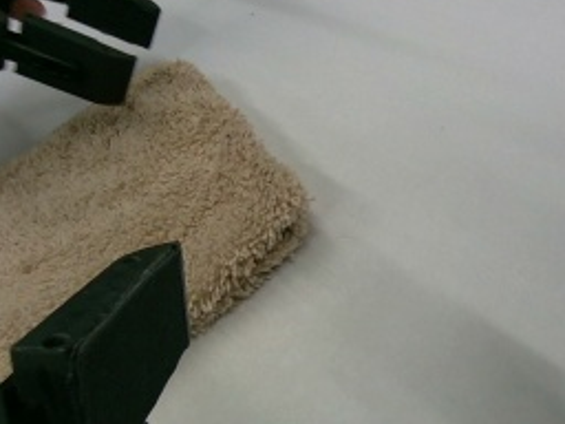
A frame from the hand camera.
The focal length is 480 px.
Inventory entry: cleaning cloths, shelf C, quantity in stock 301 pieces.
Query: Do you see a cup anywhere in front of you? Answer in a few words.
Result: No, there's no cup.
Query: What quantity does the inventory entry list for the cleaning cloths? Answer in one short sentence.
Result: The entry lists 301 pieces in stock.
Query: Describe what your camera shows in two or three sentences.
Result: A fluffy beige cloth, apparently folded, lies on a plain whitish surface on the left side of the view. Dark gripper fingers reach in from the left, at the upper and lower corners. The rest of the surface is empty, with some soft shadows across it.
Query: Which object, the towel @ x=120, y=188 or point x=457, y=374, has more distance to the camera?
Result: Probably the towel @ x=120, y=188.
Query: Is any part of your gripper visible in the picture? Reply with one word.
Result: Yes
